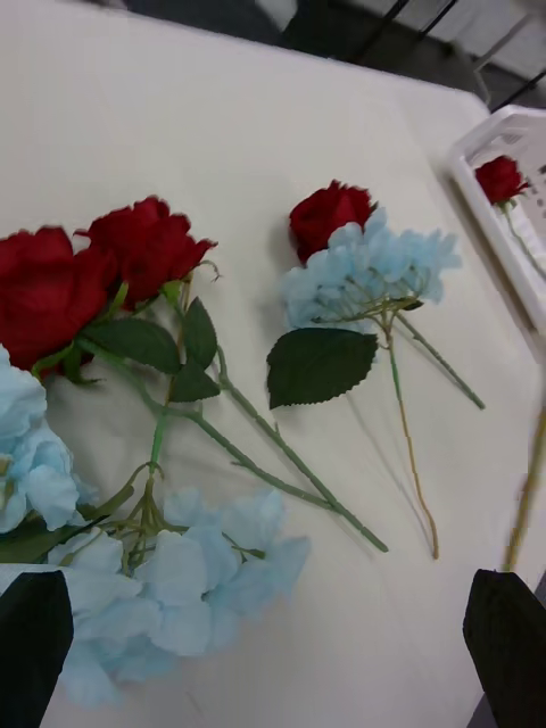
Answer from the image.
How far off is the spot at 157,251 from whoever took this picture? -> Estimated at 285 millimetres.
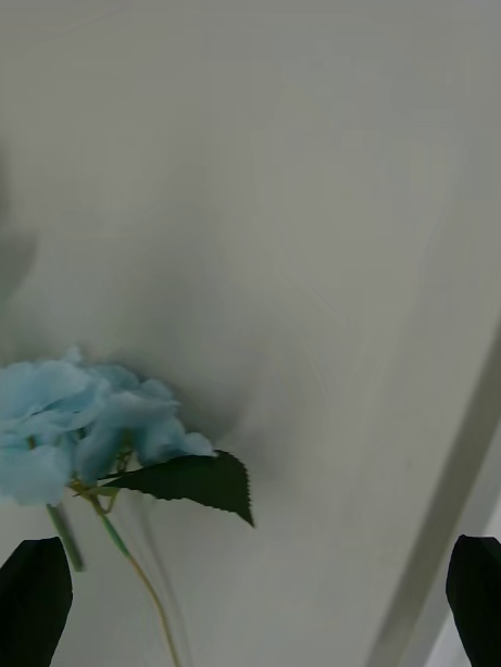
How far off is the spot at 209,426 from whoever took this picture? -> Estimated at 266 millimetres.
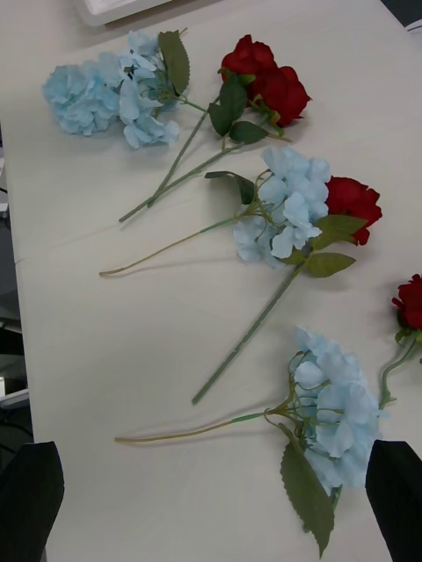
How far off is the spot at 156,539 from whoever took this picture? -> Estimated at 360 millimetres.
